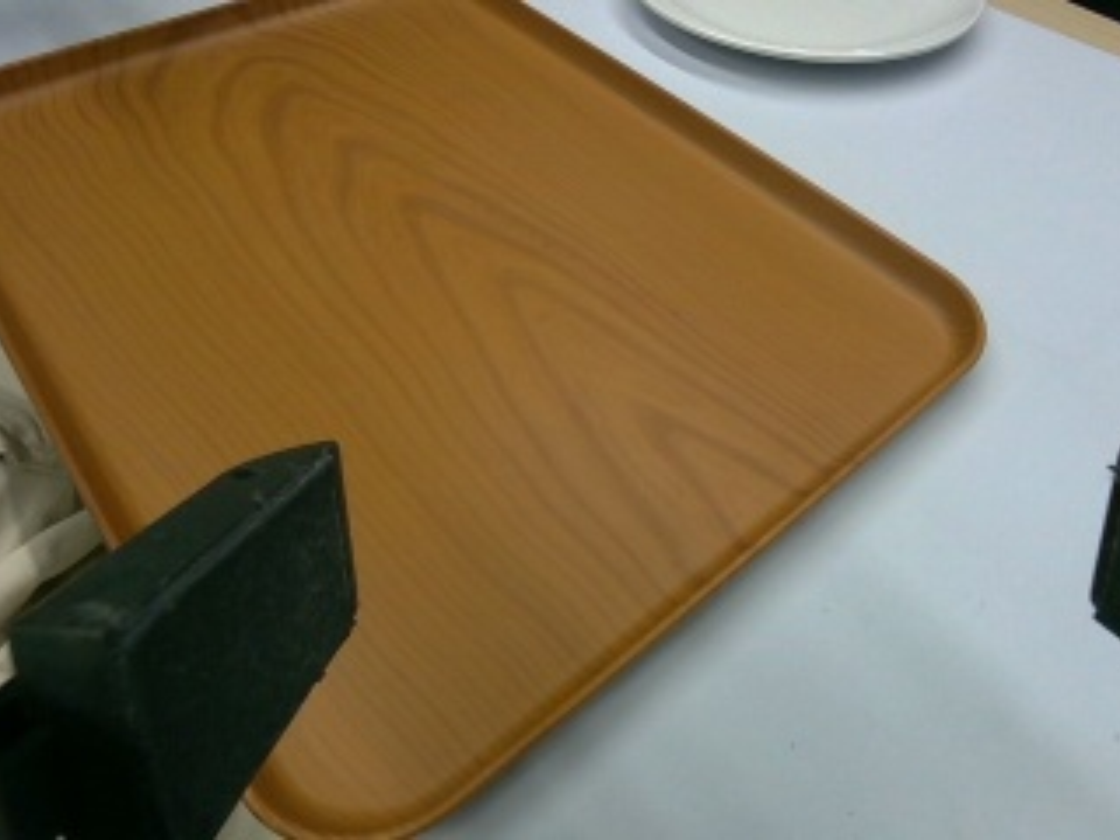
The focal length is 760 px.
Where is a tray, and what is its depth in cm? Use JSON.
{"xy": [351, 222], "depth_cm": 29.5}
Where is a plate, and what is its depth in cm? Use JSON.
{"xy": [862, 36], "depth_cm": 41.4}
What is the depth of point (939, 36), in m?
0.391
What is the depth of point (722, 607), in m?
0.210
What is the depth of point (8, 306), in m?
0.263
